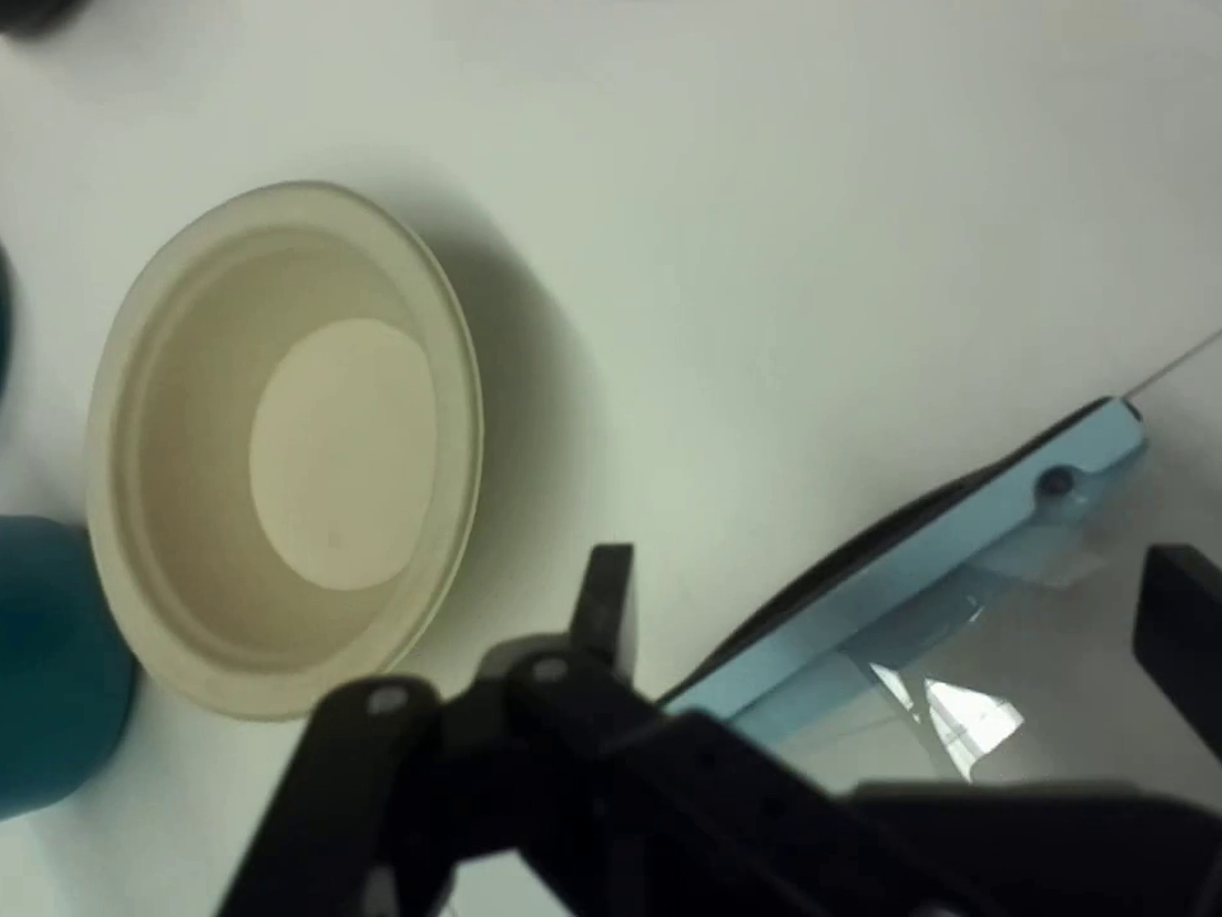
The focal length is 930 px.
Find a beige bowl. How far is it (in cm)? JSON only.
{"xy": [287, 445], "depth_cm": 32.0}
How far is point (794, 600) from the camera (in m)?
0.216
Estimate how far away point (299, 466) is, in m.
0.317
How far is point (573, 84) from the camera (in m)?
0.279
